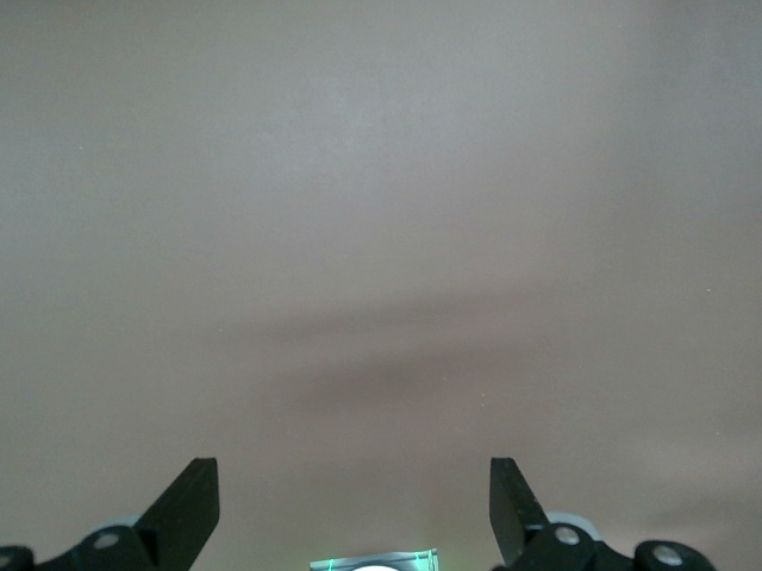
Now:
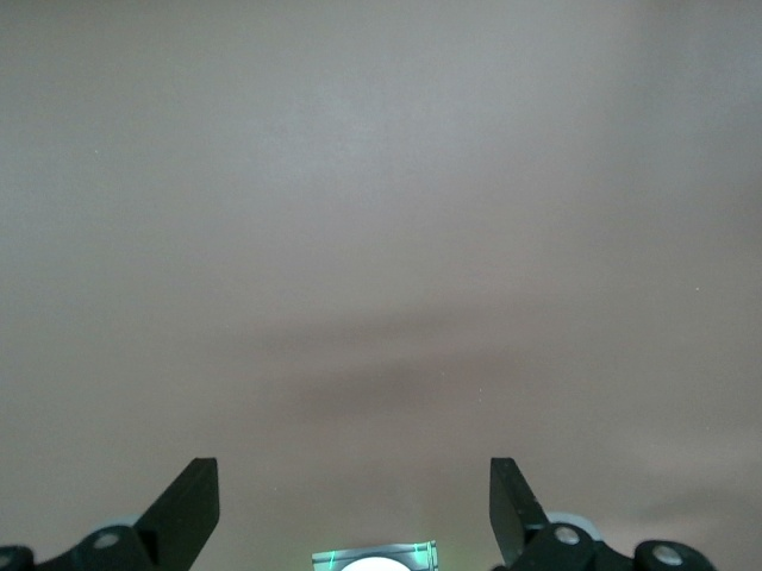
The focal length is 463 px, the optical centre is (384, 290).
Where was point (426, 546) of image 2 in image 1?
[427, 554]
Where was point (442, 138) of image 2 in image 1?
[443, 133]
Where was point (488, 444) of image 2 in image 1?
[490, 445]
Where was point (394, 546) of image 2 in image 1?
[394, 554]
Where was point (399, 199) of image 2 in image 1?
[398, 197]
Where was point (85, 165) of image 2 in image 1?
[69, 163]
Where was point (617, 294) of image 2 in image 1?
[625, 295]
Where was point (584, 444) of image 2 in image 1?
[589, 449]
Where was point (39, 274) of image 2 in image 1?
[24, 276]
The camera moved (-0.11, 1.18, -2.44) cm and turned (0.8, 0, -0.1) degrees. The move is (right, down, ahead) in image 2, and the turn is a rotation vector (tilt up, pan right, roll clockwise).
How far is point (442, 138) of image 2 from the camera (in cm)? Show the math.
Same point in image 1: (443, 133)
Lens distortion: small
Without the rotation = (443, 133) rotated by (-0.8, 0, 0.1) degrees = (443, 140)
Shift in y = 140 - 138 = 2 px, too small to triangulate
Depth by eye ~ 61.2 cm
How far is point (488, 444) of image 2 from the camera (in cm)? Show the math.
Same point in image 1: (490, 445)
Lens distortion: small
Without the rotation = (490, 445) rotated by (-0.8, 0, 0.1) degrees = (490, 452)
Shift in y = 452 - 444 = 8 px, too small to triangulate
Depth by eye ~ 70.0 cm
